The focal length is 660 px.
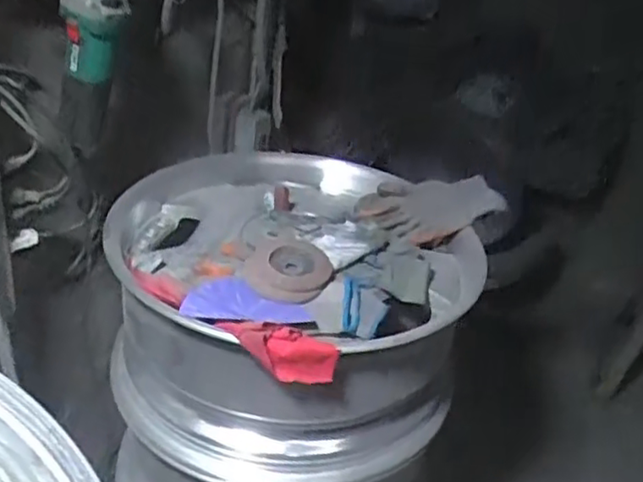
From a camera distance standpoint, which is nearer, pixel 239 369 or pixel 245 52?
pixel 239 369

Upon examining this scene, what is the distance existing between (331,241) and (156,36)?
447 millimetres

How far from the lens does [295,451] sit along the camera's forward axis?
779mm

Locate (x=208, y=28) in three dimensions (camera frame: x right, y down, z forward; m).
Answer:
(-0.173, -0.326, 1.008)

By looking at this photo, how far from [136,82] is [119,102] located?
8.0cm

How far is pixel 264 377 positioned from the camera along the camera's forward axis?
0.706 metres

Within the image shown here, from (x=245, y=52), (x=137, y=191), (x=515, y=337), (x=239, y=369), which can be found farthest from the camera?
(x=515, y=337)

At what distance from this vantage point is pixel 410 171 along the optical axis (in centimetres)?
157.3

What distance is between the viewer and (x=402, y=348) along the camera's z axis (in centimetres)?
71.9

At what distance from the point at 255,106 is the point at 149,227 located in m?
0.347

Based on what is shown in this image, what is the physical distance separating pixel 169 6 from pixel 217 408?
571mm

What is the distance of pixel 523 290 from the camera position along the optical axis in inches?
67.59

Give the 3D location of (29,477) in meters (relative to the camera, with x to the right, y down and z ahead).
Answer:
(-0.216, 0.174, 0.485)

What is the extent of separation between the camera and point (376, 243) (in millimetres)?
835

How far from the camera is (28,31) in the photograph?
2.720 feet

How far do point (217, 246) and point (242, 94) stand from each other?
41.6cm

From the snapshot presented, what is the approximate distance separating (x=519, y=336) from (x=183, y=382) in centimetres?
122.0

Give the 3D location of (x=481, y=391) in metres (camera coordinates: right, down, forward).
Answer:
(0.432, 0.405, 1.773)

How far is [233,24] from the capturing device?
3.459ft

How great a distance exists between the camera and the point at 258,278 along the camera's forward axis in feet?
2.460

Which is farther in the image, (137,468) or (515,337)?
(515,337)

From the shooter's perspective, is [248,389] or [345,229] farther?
[345,229]

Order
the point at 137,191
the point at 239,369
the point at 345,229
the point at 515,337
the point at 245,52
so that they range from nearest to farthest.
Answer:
the point at 239,369
the point at 345,229
the point at 137,191
the point at 245,52
the point at 515,337
